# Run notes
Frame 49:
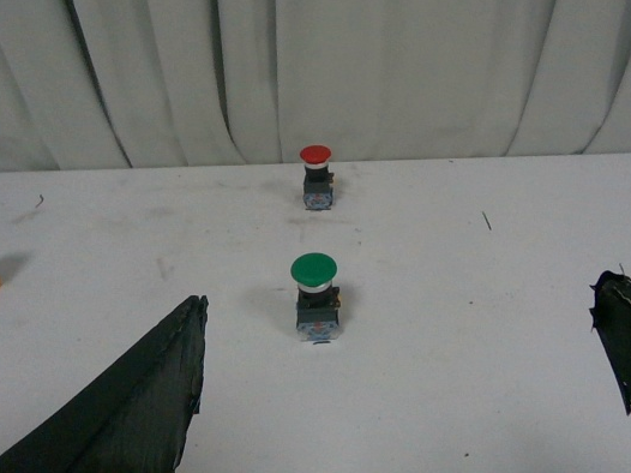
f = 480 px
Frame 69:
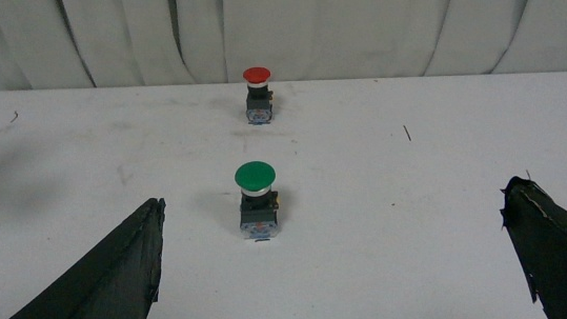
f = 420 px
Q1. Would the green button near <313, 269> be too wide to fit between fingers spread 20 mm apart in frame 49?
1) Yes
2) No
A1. 1

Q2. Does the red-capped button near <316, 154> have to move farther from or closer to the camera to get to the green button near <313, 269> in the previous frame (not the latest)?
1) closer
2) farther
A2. 1

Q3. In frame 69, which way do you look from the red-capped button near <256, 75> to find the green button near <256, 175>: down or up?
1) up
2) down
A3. 2

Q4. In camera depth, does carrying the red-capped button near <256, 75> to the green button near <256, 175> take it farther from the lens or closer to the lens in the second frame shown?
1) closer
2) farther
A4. 1

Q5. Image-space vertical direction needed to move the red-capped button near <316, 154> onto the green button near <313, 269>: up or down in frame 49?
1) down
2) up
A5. 1

